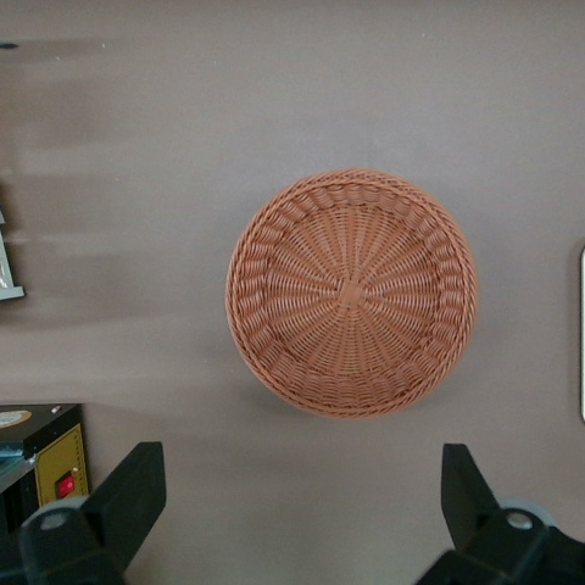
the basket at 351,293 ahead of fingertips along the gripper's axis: 43.5 cm
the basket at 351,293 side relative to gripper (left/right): Right
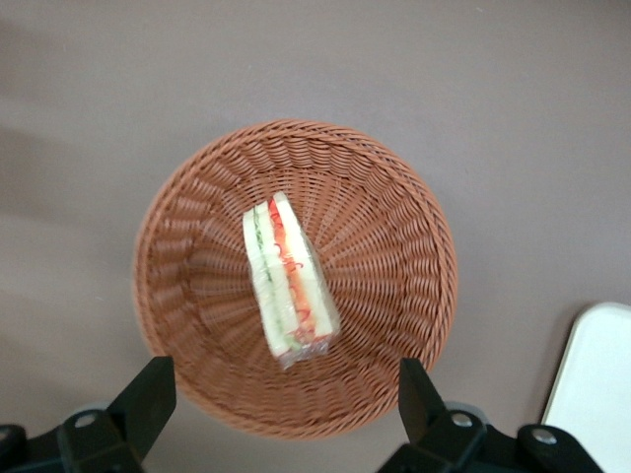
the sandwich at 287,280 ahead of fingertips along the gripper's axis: 13.0 cm
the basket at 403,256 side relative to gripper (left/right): Right
